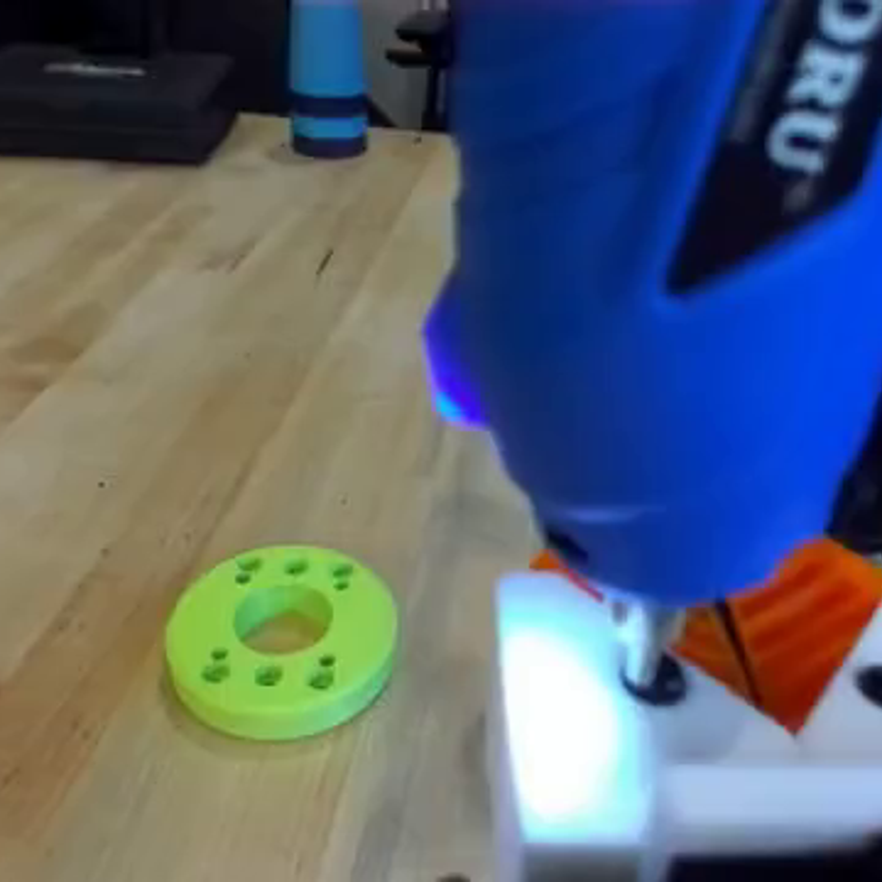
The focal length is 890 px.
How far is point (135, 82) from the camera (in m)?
0.820
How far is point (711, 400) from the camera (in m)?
0.079
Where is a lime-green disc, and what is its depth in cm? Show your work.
Position in the image: (270, 697)
Opposite edges: (167, 643), (395, 643)
Apparent size = 395 - 167 = 228 px
True size ≈ 8.5 cm
Distance from the camera = focal length * true size / apparent size = 890 * 8.5 / 228 = 33.2 cm
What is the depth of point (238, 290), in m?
0.617
